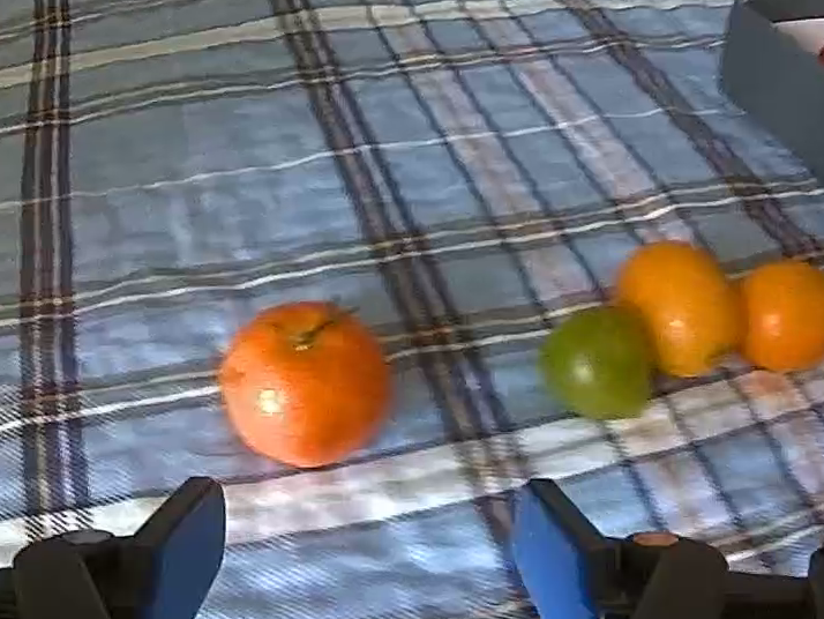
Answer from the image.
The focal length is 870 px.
Any idea how wide the lone tangerine is? I need it in m. Digits only.
0.04
Which one is closer to the lens, the lone tangerine or the plaid-covered counter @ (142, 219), in this image?
lone tangerine
